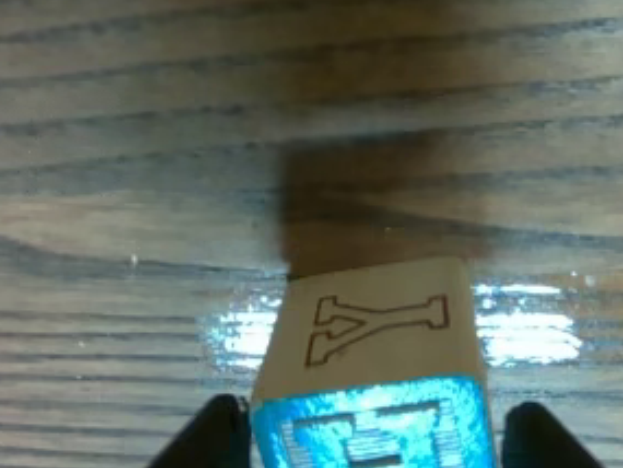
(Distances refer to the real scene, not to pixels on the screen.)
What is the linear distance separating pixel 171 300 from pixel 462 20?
0.066 meters

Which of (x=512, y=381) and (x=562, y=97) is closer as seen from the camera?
(x=562, y=97)

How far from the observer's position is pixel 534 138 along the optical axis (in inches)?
4.05

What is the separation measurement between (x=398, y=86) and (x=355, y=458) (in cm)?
5.1

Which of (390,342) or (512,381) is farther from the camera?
(512,381)

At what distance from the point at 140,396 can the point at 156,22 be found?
68 mm

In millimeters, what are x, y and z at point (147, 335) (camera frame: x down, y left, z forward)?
(17, 27, 128)

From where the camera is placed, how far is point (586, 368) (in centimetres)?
12.1

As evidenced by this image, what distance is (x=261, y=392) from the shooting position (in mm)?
93

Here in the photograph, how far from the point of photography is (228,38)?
0.334 feet

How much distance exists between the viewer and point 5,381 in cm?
13.6

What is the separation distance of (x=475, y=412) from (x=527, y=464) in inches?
0.41

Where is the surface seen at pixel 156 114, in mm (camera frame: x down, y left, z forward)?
(-18, 23, 109)

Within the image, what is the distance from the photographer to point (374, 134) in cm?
10.6

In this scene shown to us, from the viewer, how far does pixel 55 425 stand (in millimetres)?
139

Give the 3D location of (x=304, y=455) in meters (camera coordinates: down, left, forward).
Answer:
(0.028, 0.000, 0.093)

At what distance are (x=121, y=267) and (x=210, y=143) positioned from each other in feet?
0.091

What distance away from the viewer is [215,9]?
0.100m

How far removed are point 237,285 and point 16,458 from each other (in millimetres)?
59

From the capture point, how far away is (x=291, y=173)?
11.0 centimetres
